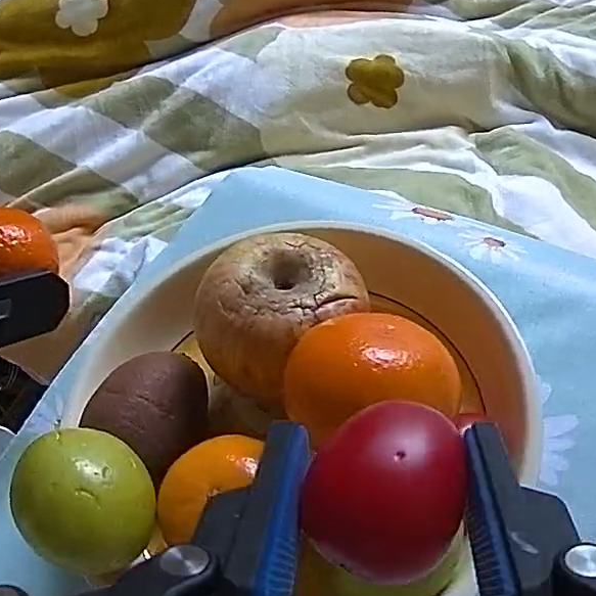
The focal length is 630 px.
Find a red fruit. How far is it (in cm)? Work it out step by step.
Location: (385, 489)
Edges: (317, 453), (459, 524)
Apparent size = √((459 - 317)² + (524 - 453)²) = 159 px
Real size ≈ 2.8 cm
Depth = focal length × real size / apparent size = 630 × 2.8 / 159 = 11.1 cm
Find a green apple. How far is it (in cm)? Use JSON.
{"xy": [79, 493], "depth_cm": 18.2}
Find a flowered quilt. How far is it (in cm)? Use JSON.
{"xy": [595, 74], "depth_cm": 62.0}
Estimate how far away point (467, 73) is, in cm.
65.0
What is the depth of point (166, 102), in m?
0.688
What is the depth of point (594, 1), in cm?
71.2
